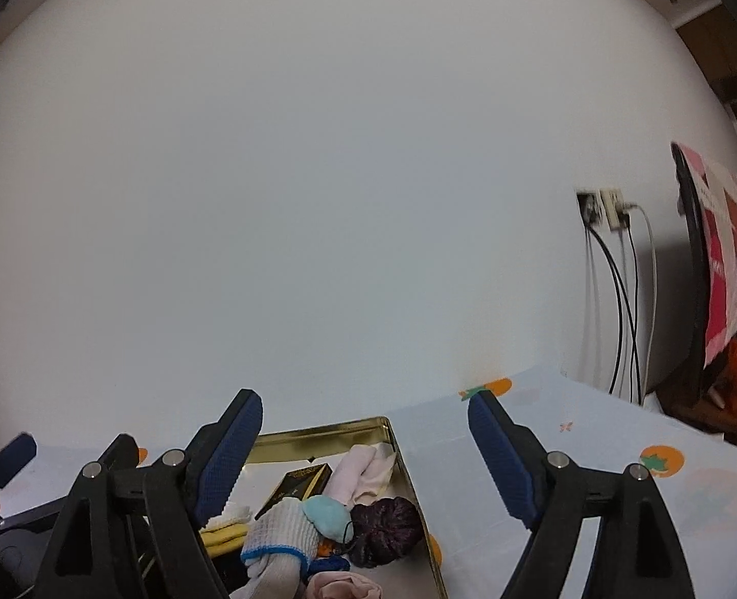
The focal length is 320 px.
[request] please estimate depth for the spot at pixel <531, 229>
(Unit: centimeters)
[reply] 49.5cm.
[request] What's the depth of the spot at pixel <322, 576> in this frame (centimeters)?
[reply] 14.2cm.
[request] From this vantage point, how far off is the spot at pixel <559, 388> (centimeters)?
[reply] 35.5cm.
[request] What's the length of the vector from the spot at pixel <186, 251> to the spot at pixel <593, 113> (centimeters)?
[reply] 90.6cm.
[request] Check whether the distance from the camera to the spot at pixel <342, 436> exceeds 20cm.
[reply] Yes.
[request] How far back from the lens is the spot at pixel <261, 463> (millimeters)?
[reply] 347mm.
